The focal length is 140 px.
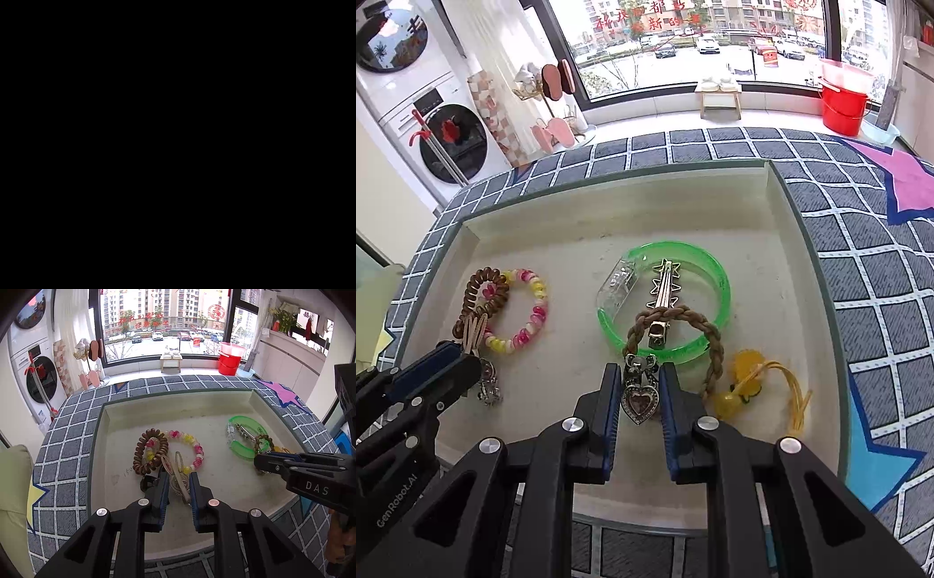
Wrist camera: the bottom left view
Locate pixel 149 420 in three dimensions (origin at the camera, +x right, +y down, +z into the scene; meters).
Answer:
(-0.047, -0.032, 0.211)

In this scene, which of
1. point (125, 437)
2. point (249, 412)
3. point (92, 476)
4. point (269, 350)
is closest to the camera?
point (92, 476)

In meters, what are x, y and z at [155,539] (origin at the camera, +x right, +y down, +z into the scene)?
(-0.024, 0.096, 0.108)

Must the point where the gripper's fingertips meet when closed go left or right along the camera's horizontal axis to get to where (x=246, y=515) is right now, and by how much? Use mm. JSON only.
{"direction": "right", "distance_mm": 42}

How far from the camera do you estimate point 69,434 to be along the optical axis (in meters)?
0.190

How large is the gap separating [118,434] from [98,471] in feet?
0.231

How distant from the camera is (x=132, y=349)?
148.3 centimetres

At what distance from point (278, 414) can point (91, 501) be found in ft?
0.985

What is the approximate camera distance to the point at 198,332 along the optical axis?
1.455 metres

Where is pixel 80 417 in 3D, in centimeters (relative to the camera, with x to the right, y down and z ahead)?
(-19.7, -4.8, 21.9)

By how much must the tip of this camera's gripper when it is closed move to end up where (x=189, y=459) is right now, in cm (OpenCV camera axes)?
(1.3, -1.2, 3.8)

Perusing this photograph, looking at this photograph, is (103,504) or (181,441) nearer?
(103,504)

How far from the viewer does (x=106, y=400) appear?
255 millimetres

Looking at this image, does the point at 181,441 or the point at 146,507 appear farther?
the point at 181,441

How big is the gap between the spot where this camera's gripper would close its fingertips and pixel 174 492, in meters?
0.023

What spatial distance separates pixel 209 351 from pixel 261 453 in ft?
6.795

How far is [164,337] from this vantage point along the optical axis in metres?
1.446

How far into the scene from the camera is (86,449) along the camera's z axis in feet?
0.570

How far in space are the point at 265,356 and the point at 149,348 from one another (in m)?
1.640

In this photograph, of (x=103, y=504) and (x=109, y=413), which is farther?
(x=109, y=413)

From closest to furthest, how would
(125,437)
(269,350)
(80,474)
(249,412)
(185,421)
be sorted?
(80,474), (125,437), (185,421), (249,412), (269,350)

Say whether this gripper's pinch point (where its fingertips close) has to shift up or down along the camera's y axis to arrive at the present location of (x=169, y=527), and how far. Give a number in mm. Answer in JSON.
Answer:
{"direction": "down", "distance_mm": 51}

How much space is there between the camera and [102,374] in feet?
4.747

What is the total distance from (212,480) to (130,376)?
177.2 centimetres

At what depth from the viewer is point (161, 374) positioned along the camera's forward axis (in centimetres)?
158.9

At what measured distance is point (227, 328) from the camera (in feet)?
4.485

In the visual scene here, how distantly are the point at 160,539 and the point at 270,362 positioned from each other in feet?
6.951
